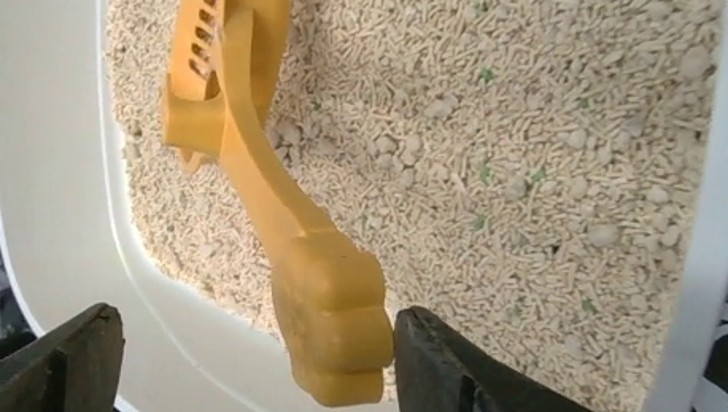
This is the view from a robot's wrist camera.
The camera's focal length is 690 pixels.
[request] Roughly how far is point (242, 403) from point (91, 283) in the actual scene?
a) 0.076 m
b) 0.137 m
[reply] b
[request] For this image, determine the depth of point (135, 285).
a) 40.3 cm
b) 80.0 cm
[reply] a
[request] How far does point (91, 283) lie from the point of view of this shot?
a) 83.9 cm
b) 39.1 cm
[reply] b
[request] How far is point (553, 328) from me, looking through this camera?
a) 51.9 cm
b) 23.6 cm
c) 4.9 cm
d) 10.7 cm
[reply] b
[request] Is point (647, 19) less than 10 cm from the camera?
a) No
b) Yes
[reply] a
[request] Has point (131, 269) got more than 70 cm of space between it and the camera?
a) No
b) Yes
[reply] a
